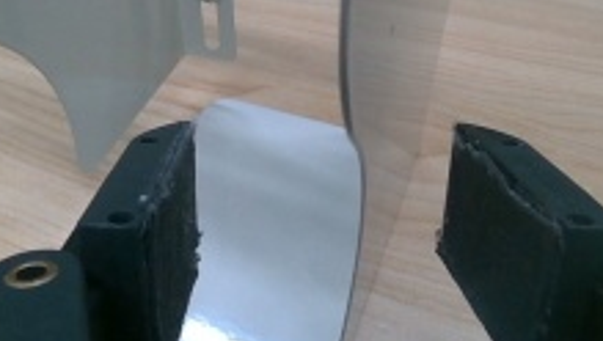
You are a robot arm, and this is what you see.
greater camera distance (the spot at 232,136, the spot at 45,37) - The spot at 232,136
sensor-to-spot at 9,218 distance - 201 mm
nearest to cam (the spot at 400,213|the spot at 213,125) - The spot at 400,213
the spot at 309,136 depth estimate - 238 mm
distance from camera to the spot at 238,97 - 255 mm
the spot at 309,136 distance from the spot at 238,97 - 39 mm
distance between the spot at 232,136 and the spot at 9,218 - 86 mm
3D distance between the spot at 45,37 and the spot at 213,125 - 80 mm
